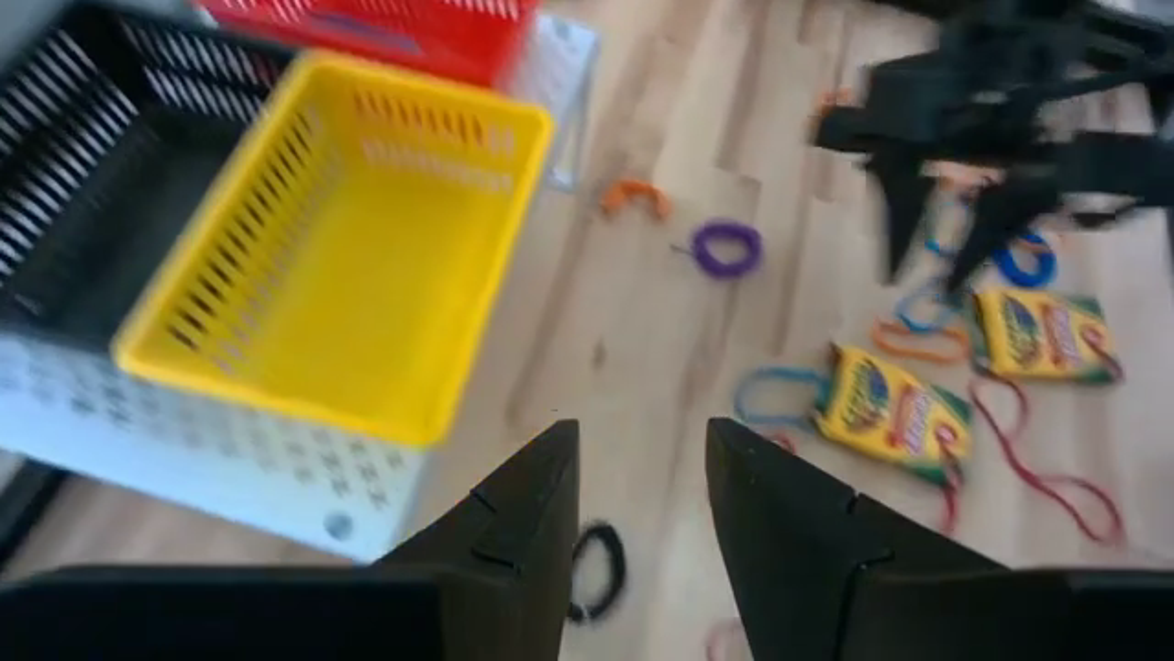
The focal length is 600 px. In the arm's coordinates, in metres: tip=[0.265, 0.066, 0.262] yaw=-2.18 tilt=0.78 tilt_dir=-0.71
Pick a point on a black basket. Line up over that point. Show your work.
Black basket: pixel (136, 90)
Where the gripper would land: (566, 555)
Gap right in the picture ≈ -0.221 m
Gap up in the picture ≈ 0.198 m
Picture right, in the arm's axes = (cos(yaw), sin(yaw)) = (cos(-2.18), sin(-2.18)) = (-0.572, -0.820)
Picture up, in the arm's axes = (-sin(yaw), cos(yaw)) = (0.820, -0.572)
Move = gap right × picture right + gap up × picture up = -0.221 × (-0.572, -0.820) + 0.198 × (0.820, -0.572) = (0.289, 0.068) m
Target = tip + move = (0.265, 0.066) + (0.289, 0.068) = (0.554, 0.134) m
Length of the move = √(0.289² + 0.068²) = 0.297 m
Lined up already (within 0.02 m)? 0.297 ≥ 0.02, so no
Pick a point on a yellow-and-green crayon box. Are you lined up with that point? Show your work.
Yellow-and-green crayon box: pixel (886, 414)
Where the gripper would land: (566, 555)
Gap right in the picture ≈ 0.218 m
Gap up in the picture ≈ 0.091 m
Picture right, in the arm's axes = (cos(yaw), sin(yaw)) = (cos(-2.18), sin(-2.18)) = (-0.572, -0.820)
Picture up, in the arm's axes = (-sin(yaw), cos(yaw)) = (0.820, -0.572)
Move = gap right × picture right + gap up × picture up = 0.218 × (-0.572, -0.820) + 0.091 × (0.820, -0.572) = (-0.050, -0.231) m
Target = tip + move = (0.265, 0.066) + (-0.050, -0.231) = (0.215, -0.165) m
Length of the move = √((-0.050)² + (-0.231)²) = 0.236 m
Lined up (within 0.02 m)? 0.236 ≥ 0.02, so no
